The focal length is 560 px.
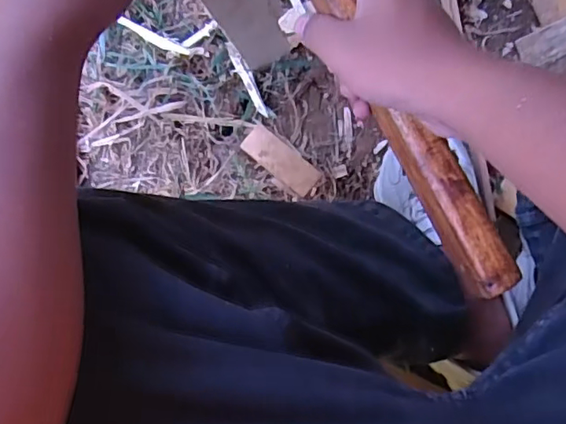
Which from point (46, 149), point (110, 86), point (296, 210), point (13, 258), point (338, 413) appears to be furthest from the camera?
point (110, 86)

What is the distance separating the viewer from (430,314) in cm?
44.8

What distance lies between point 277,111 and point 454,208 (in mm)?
338

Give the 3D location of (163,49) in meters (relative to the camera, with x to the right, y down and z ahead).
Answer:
(-0.130, -0.177, 0.612)

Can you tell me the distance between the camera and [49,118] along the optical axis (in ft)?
0.89

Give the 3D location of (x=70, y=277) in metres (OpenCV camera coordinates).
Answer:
(-0.098, 0.030, 0.259)

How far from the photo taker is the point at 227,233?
361 mm

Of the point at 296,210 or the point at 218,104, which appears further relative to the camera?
the point at 218,104

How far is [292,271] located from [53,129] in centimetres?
17.8

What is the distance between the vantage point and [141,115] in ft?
1.97

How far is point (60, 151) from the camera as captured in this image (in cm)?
27.3

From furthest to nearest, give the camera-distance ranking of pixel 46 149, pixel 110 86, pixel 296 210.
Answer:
pixel 110 86 → pixel 296 210 → pixel 46 149

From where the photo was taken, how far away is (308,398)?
0.29 metres

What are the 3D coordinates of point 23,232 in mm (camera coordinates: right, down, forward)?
(-113, 9, 243)

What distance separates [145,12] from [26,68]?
1.279 ft

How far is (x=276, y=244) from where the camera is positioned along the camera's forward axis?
1.266ft

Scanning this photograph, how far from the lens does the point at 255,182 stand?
62.1cm

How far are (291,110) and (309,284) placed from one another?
298 mm

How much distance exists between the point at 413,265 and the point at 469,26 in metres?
0.34

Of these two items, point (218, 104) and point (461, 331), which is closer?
point (461, 331)

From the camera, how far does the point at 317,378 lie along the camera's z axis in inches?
11.79

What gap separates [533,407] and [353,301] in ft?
0.51
